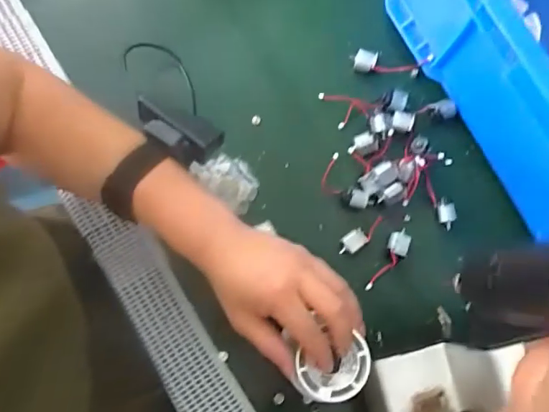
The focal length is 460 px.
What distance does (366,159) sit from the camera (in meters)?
0.447

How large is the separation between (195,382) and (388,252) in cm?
20.9

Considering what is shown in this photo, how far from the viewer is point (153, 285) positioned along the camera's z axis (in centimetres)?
40.6

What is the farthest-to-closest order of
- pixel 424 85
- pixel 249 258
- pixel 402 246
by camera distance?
pixel 424 85 → pixel 402 246 → pixel 249 258

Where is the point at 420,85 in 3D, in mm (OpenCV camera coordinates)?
(150, -124, 476)

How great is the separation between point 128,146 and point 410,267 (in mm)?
279

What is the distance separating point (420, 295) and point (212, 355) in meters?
0.200

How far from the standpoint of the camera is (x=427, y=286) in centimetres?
43.9

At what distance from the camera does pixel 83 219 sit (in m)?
0.409

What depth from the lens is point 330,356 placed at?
33.2 cm

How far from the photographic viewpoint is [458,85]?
0.439 metres

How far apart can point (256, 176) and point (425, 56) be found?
8.01 inches

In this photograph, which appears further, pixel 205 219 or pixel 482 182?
pixel 482 182

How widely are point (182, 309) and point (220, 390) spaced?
7.5 cm

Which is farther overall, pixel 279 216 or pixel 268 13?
pixel 268 13

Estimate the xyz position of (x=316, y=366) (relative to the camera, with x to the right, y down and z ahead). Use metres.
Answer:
(0.030, 0.116, 0.334)

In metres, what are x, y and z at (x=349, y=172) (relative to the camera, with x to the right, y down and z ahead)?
(0.072, -0.032, 0.444)

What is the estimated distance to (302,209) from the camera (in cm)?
44.1

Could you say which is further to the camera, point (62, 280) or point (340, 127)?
point (340, 127)

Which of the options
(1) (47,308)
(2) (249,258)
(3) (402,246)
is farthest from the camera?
(3) (402,246)

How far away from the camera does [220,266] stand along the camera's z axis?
0.329 metres

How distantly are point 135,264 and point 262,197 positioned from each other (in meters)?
0.130

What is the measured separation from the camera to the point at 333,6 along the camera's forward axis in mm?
495
